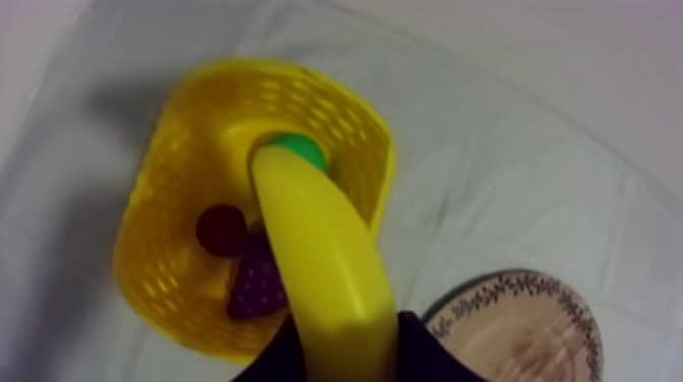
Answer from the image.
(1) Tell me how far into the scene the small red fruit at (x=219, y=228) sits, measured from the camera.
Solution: The depth is 14.2 in.
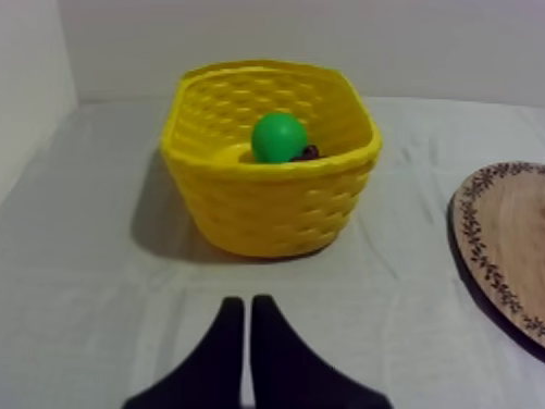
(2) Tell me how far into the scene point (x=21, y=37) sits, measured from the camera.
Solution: The depth is 19.0 in.
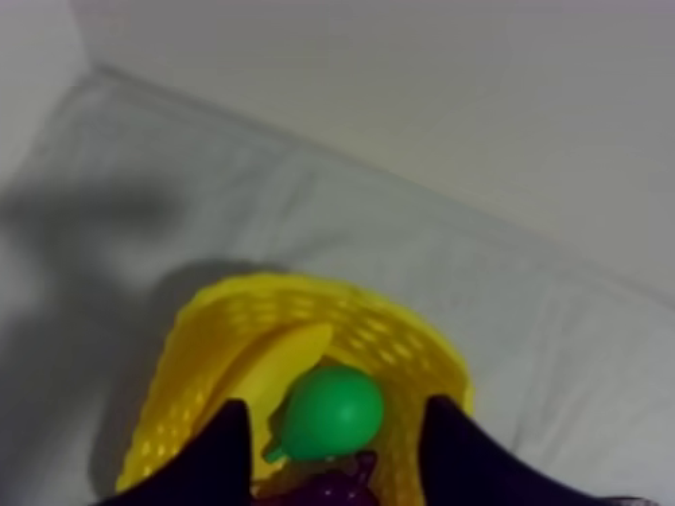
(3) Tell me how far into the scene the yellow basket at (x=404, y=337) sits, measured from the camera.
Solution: The depth is 13.6 in.
